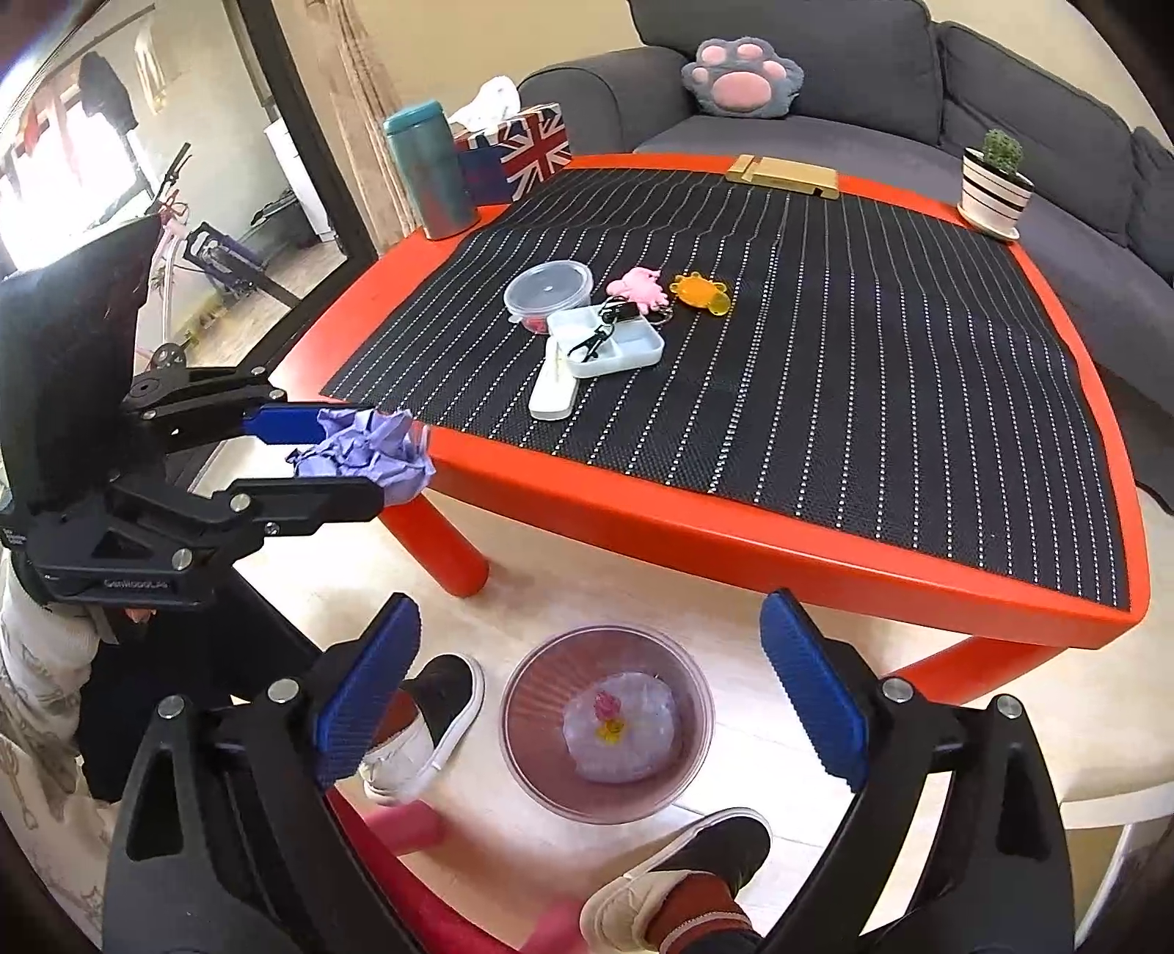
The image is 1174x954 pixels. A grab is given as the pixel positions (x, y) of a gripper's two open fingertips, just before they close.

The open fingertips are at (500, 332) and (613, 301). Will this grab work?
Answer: Yes

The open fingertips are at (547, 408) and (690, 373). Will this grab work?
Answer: No

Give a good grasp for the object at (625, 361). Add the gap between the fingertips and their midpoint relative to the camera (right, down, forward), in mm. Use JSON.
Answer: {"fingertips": [[540, 360], [669, 329]], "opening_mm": 80, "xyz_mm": [11, -79, 262]}

